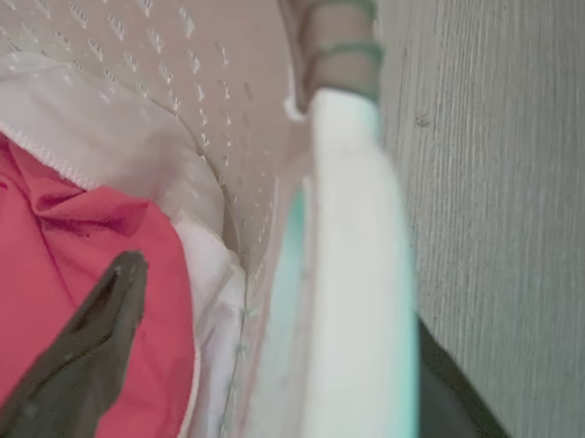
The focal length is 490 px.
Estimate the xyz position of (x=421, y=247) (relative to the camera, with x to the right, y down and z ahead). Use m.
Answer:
(0.055, 0.012, 0.219)

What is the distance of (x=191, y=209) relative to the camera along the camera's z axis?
0.165 metres

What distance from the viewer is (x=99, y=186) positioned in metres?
0.155

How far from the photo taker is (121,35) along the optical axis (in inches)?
5.72

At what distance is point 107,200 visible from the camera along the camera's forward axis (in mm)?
155

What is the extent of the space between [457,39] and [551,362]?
14.8 centimetres

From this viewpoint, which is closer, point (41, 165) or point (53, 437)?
point (53, 437)

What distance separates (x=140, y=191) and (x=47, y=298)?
0.046 metres

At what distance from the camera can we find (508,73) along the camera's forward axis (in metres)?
0.229

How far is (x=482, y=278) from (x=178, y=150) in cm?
13.9

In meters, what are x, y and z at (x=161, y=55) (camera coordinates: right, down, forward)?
(-0.041, -0.052, 0.145)

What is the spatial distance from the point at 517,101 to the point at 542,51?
0.028 m

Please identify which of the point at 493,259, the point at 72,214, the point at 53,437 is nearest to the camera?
the point at 53,437

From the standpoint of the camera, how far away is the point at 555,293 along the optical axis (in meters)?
0.217

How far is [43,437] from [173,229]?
9.3 centimetres

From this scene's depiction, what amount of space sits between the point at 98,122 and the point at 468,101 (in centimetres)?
16.4

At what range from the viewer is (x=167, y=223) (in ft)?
0.511

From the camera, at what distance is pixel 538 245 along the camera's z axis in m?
0.219

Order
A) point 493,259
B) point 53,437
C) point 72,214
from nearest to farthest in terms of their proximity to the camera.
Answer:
point 53,437 → point 72,214 → point 493,259

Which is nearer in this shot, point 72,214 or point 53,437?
point 53,437

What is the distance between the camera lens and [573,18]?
0.764 ft

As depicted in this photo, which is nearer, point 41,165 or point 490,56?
point 41,165

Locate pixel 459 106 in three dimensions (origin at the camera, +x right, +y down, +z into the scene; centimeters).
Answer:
(7.6, -5.2, 22.7)
